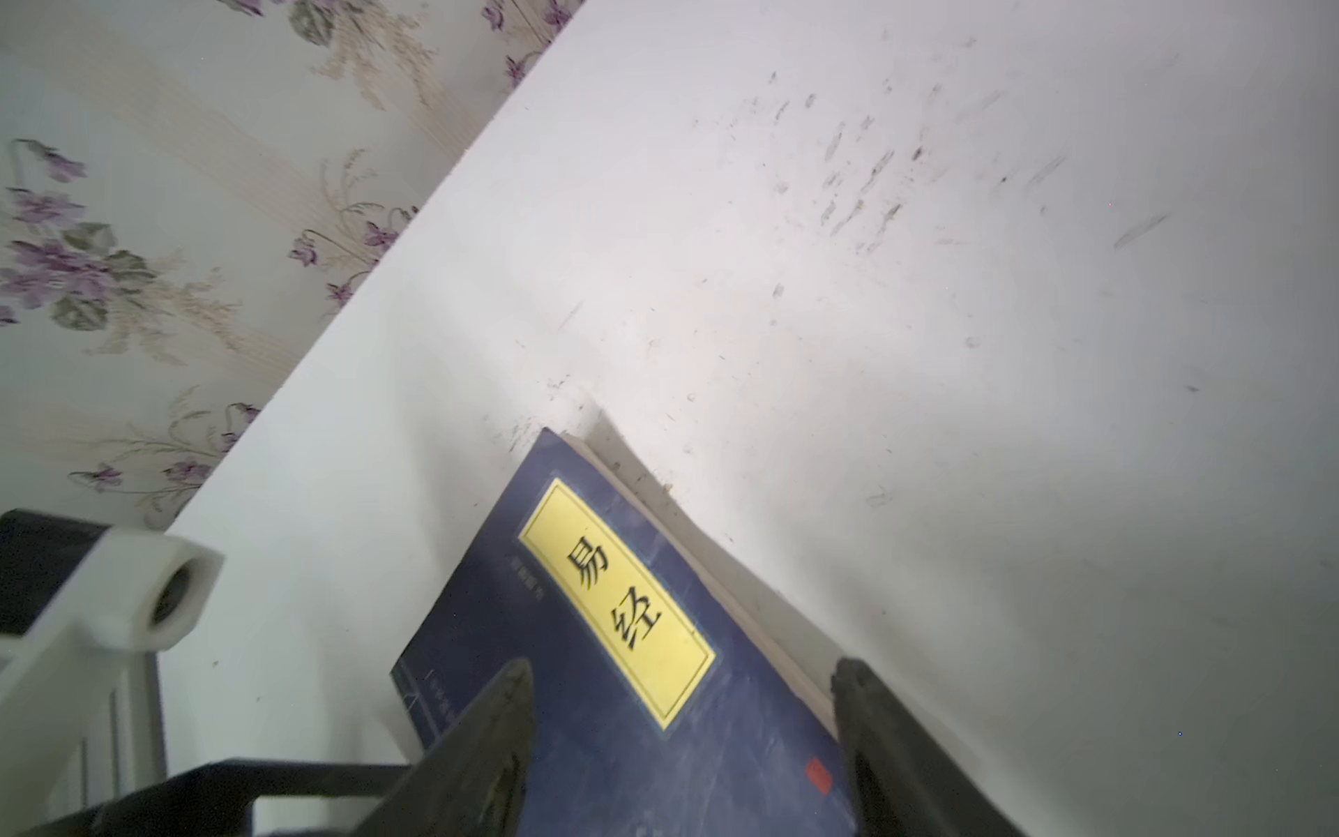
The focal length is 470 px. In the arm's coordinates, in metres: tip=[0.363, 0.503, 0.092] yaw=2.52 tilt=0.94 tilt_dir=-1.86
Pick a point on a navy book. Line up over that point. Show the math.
Navy book: at (681, 742)
Spot straight below the gripper: (754, 662)
Offset right in the image: about -0.027 m
Offset up in the image: about -0.023 m
Image right, in the arm's axes = (cos(yaw), sin(yaw)) = (cos(2.52), sin(2.52)) = (-0.813, 0.582)
Image up, in the arm's axes = (-sin(yaw), cos(yaw)) = (-0.582, -0.813)
Move = offset right * image right + offset up * image up = -0.027 * (-0.813, 0.582) + (-0.023) * (-0.582, -0.813) = (0.035, 0.003) m
New position = tip + move = (0.363, 0.503) + (0.035, 0.003) = (0.398, 0.506) m
Length of the move = sqrt(0.035^2 + 0.003^2) = 0.035 m
Lined up before the move (within 0.02 m)? 0.035 >= 0.02, so no
